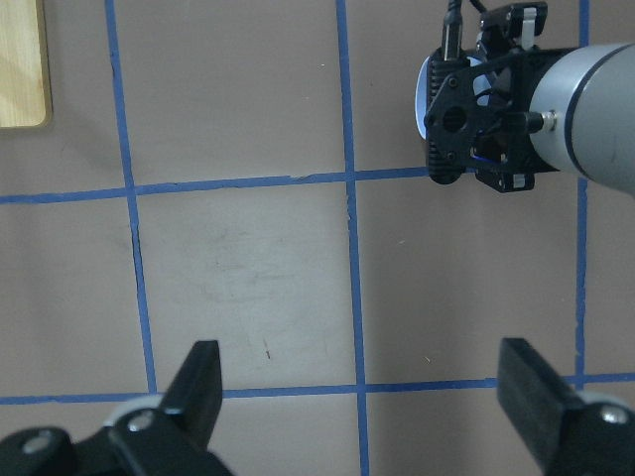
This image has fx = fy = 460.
Compute the norm of the vector from point (542, 257) to point (184, 383). Answer in cm. Reply in plain English.
I get 45.7 cm.
Can you tell how far point (620, 429) is from the camera? Answer in cm. Reply in plain English.
Looks like 9.3 cm.
Work out how far point (542, 257) is from the camera's viewpoint. Answer in cm. Reply in plain English.
It's about 48.9 cm away.
Measure how far point (468, 156) and point (536, 151) are from each other. Answer in cm. Reply in plain English.
Estimated: 4.1 cm.
Please compare point (317, 75) and point (184, 383) and say which is nearer to the camera. Reply in plain English.
I'd say point (184, 383).
How far away does point (468, 156) sit from the point where this was shot? Answer in cm. Reply in plain English.
Somewhere near 29.9 cm.
Depth of point (471, 108) from the viewer? Answer in cm. Reply in plain English.
The camera is 29.1 cm from point (471, 108).
